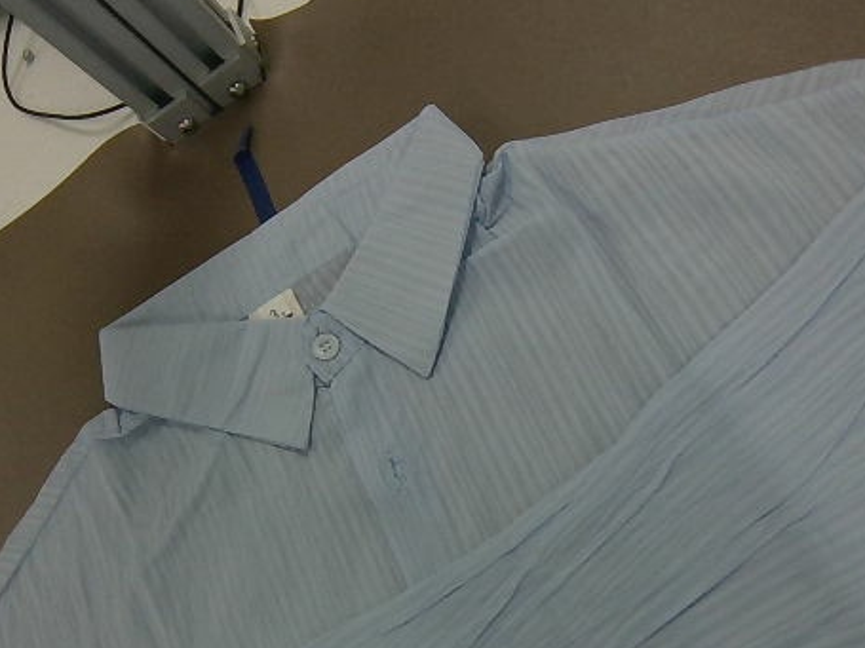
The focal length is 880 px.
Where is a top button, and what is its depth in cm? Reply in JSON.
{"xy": [327, 344], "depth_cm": 39.8}
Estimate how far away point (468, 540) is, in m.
0.354
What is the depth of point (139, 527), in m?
0.417
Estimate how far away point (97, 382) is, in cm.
45.0
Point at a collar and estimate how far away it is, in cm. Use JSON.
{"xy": [183, 358], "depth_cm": 42.2}
